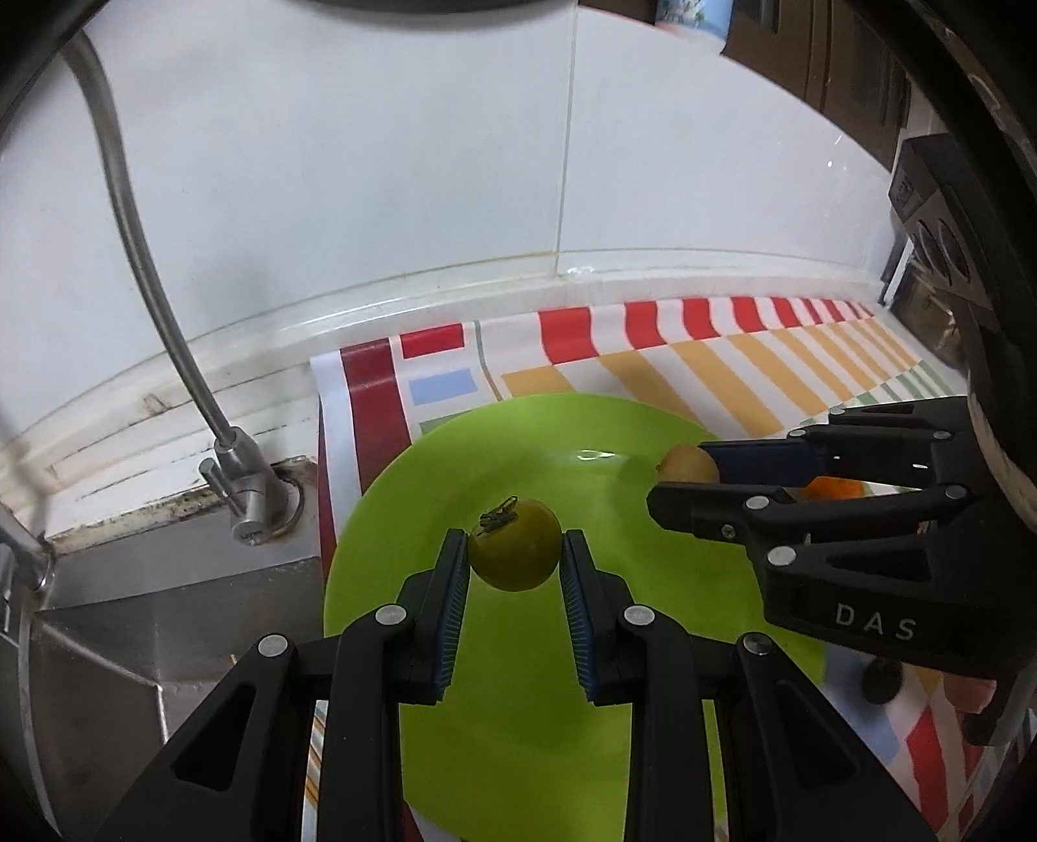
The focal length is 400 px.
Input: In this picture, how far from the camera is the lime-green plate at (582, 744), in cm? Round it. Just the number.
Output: 12
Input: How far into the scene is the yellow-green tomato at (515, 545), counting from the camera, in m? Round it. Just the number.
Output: 0.10
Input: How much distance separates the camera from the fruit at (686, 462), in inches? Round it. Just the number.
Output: 6
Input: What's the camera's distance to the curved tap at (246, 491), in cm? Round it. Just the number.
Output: 16
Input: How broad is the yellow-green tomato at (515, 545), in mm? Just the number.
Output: 26
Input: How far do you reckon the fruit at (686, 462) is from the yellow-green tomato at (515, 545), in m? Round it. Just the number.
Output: 0.08
